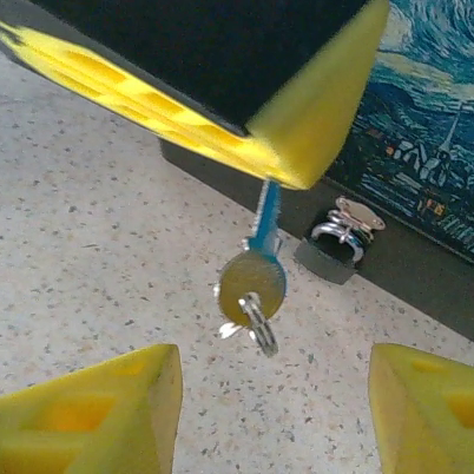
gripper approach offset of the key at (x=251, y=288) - 1.4 cm
